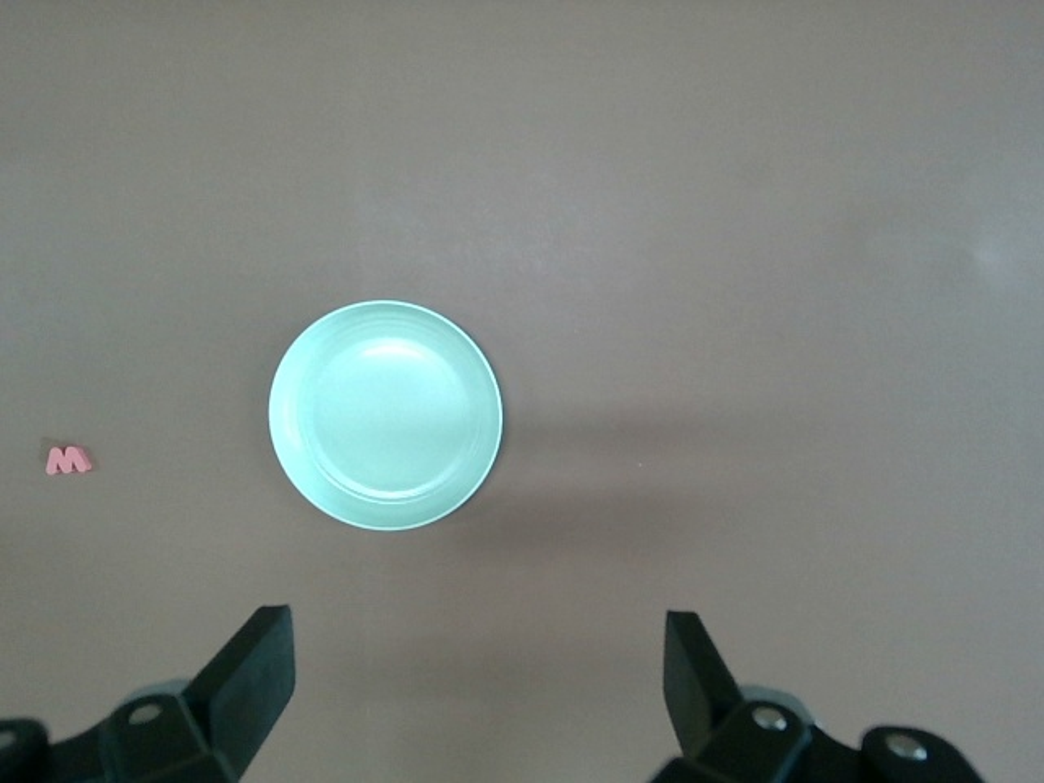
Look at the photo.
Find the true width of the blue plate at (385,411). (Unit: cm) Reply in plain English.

Edge to edge, the blue plate at (385,411) spans 19.7cm.

